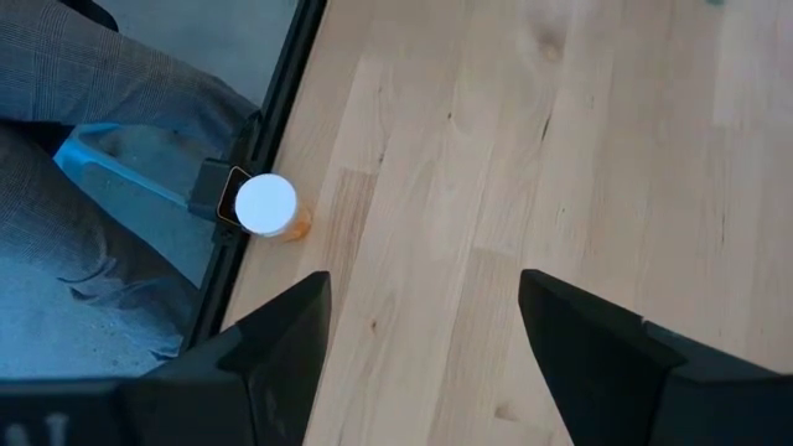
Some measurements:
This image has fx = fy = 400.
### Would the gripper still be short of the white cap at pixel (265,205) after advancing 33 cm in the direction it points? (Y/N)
N

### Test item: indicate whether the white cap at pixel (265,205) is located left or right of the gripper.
left

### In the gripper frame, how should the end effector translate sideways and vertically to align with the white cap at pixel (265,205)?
10.6 cm to the left / 3.9 cm down

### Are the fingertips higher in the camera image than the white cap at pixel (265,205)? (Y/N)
N

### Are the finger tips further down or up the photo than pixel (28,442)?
up

